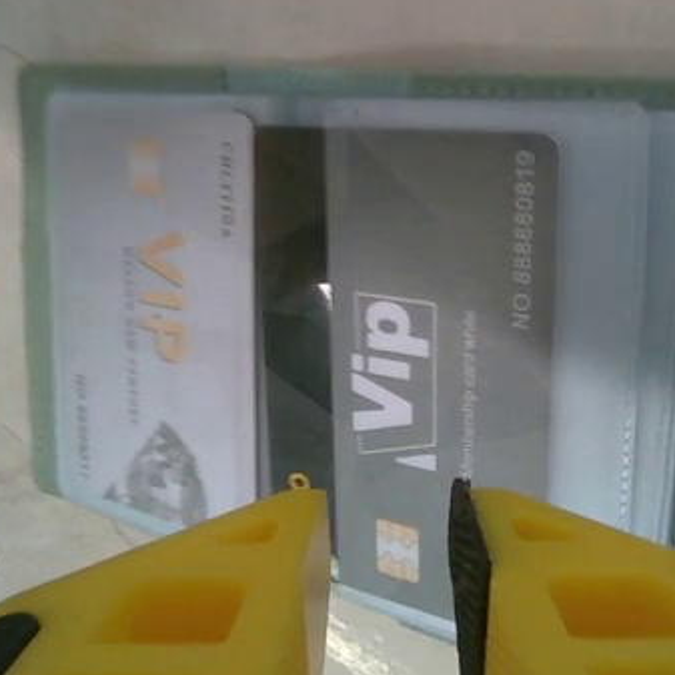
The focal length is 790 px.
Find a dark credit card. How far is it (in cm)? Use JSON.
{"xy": [441, 219], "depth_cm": 12.7}
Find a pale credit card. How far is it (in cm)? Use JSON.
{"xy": [147, 175], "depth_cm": 15.7}
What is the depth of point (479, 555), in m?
0.073
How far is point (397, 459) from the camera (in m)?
0.139
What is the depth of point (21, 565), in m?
0.216
